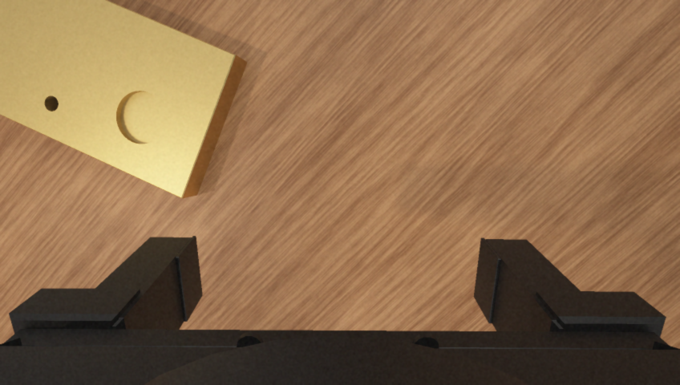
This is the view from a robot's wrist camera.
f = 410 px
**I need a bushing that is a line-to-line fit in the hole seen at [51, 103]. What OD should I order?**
approximately 0.8 cm

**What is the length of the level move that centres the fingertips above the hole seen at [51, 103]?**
approximately 17.4 cm

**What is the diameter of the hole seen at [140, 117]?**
approximately 2.7 cm

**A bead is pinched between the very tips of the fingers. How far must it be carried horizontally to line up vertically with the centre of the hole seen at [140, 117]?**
approximately 12.5 cm

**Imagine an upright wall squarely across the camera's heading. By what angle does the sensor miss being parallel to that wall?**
approximately 81 degrees

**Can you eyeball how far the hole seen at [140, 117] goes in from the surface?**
approximately 0.4 cm

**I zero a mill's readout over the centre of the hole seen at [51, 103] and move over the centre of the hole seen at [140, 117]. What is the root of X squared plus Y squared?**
approximately 5.1 cm

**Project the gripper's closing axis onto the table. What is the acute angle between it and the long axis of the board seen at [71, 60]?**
approximately 23 degrees

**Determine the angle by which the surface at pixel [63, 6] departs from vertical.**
approximately 90 degrees

